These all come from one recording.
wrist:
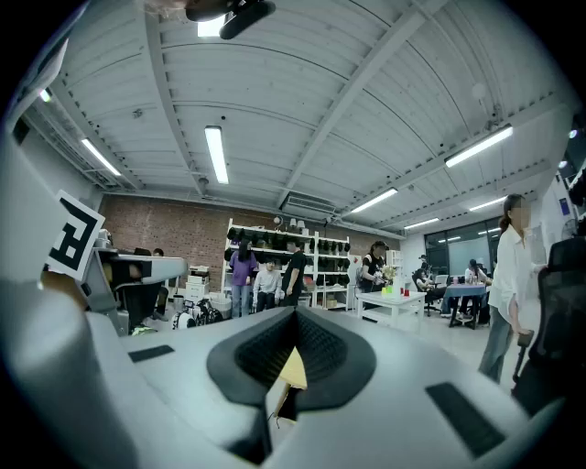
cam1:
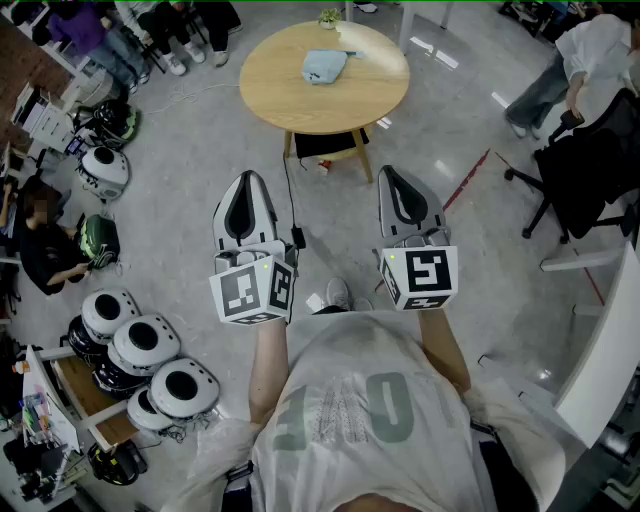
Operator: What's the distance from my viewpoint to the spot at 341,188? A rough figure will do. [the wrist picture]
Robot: around 301 centimeters
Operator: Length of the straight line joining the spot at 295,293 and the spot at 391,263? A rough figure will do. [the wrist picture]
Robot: around 466 centimeters
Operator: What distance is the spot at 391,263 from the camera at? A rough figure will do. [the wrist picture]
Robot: around 478 centimeters
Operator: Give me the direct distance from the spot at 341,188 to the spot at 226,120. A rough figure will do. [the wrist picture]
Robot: around 258 centimeters
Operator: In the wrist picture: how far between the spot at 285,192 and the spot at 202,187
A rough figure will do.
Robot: around 211 centimeters
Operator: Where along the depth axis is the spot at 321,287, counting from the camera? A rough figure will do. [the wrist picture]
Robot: around 321 centimeters
